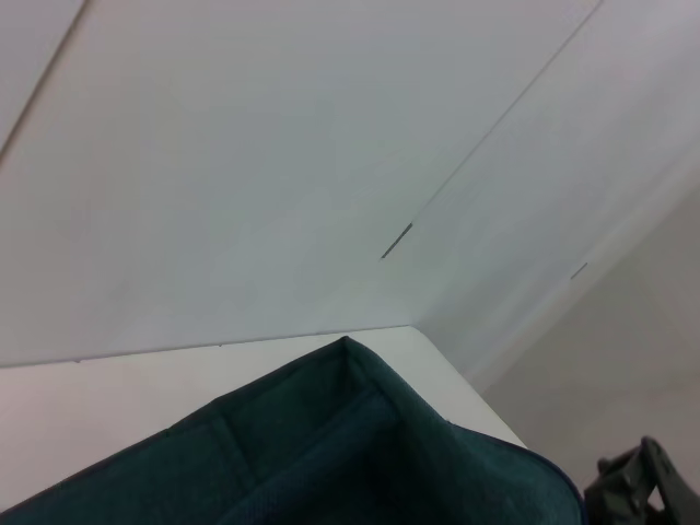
Prompt: Is the spot at pixel (316,125) less than 90 centimetres from the camera?
1. No
2. Yes
Response: 2.

Prompt: the depth at the spot at pixel (387,47)?
1. 78 centimetres
2. 39 centimetres
Response: 2.

Prompt: The spot at pixel (326,129) or the spot at pixel (478,343), which one's closer?
1. the spot at pixel (478,343)
2. the spot at pixel (326,129)
Response: 2.

Prompt: please estimate depth for the spot at pixel (634,190)
1. 107 centimetres
2. 190 centimetres
Response: 1.

Prompt: What's the range from the camera to the spot at pixel (455,53)?
1. 78 centimetres
2. 44 centimetres
Response: 2.

Prompt: Using depth, how far is the spot at pixel (387,47) from the spot at pixel (478,343)?
1. 87 centimetres
2. 170 centimetres
Response: 1.

Prompt: distance camera the spot at pixel (646,136)
1. 44 centimetres
2. 87 centimetres
Response: 2.

Prompt: Could you tell me how far apart the spot at pixel (646,136) and the spot at pixel (316,125) really are?
1. 36 centimetres
2. 63 centimetres
Response: 2.

